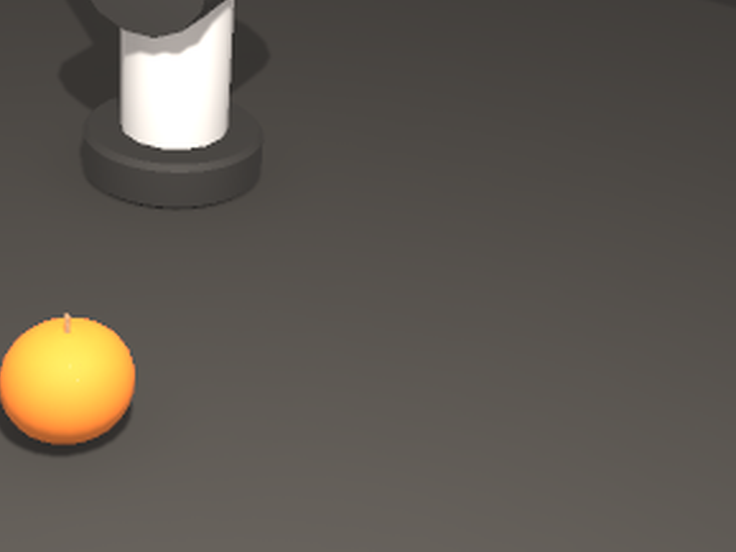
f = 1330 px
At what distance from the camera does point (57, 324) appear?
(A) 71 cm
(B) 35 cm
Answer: A
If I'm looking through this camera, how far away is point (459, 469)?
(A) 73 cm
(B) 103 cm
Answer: A
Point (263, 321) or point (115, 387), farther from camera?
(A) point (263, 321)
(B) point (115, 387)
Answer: A
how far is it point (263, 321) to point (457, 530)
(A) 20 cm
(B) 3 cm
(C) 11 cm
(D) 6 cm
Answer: A
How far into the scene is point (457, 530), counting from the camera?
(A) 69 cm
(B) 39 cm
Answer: A
